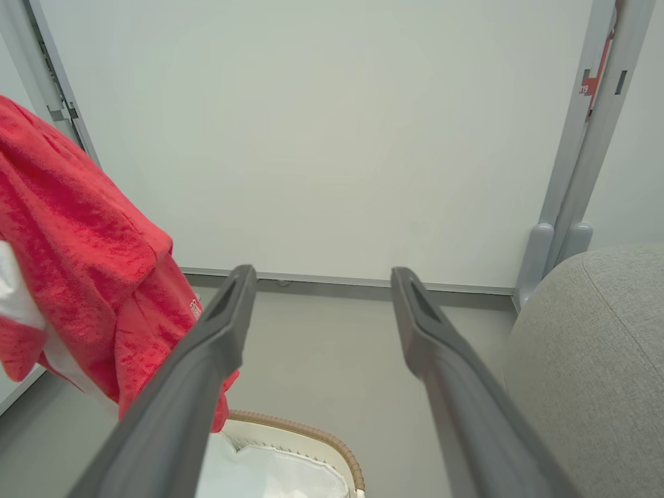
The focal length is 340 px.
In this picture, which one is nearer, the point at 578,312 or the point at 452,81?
the point at 578,312

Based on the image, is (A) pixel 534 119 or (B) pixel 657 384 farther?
(A) pixel 534 119

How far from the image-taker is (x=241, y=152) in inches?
27.01

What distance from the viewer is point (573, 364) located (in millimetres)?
341

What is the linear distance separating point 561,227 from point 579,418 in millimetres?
449

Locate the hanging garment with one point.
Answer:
(54, 222)

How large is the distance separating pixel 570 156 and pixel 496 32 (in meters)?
0.245

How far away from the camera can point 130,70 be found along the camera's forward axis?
63.4cm

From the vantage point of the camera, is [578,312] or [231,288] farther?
[578,312]

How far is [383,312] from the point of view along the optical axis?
2.660 feet

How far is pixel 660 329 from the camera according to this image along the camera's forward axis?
0.296m

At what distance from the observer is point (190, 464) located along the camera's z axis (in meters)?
0.061

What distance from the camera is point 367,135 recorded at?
2.070ft

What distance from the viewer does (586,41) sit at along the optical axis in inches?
20.09

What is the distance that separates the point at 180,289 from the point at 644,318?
39.4 cm

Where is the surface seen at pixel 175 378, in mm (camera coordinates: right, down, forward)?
(-33, 27, 69)

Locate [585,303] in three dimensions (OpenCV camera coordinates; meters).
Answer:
(0.262, 0.057, 0.363)

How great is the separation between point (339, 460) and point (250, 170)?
1.787 ft
